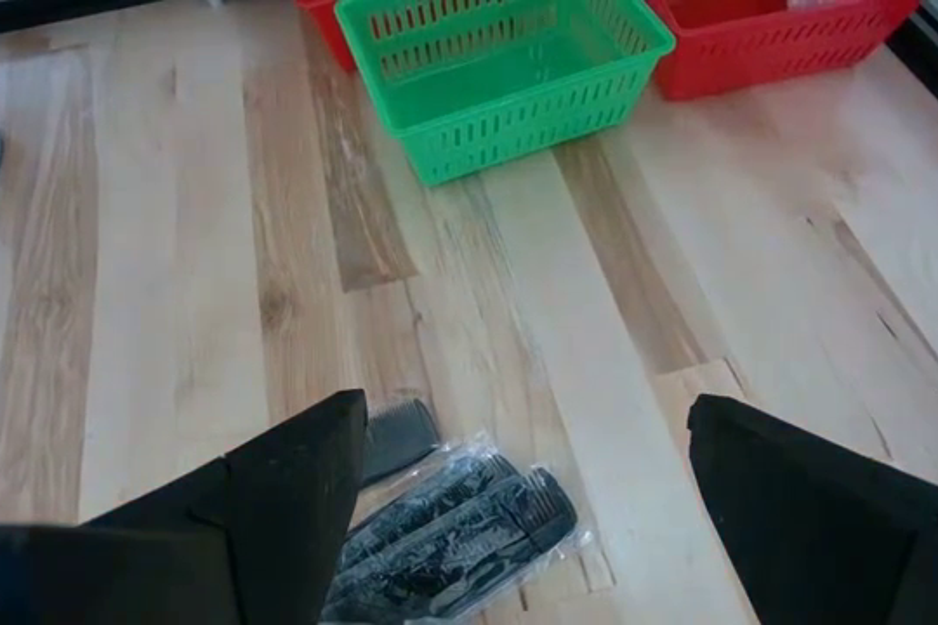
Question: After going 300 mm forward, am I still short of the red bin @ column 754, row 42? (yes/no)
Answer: No.

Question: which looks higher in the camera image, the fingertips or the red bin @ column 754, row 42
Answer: The red bin @ column 754, row 42.

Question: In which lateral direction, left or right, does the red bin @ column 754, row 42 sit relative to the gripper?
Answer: Right.

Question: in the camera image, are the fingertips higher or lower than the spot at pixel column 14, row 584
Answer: Higher.

